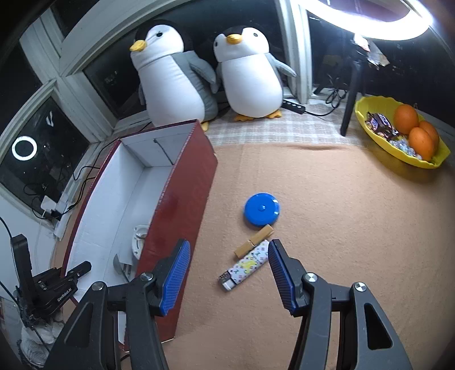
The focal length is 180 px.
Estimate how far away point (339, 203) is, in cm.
22.8
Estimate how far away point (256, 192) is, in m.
0.273
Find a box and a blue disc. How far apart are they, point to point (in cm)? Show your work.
Box: pixel (181, 199), depth: about 21.4 cm
Blue disc: pixel (261, 209), depth: about 24.3 cm
Gap in the image plane: about 10.6 cm
Depth gap = 24.3 - 21.4 = 2.9 cm
Straight-line distance = sqrt(gap in the image plane^2 + depth gap^2) = sqrt(10.6^2 + 2.9^2) = 11.0 cm
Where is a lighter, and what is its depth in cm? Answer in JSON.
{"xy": [244, 269], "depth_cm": 21.0}
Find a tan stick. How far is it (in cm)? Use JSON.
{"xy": [253, 240], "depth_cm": 22.5}
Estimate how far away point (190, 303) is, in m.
0.211
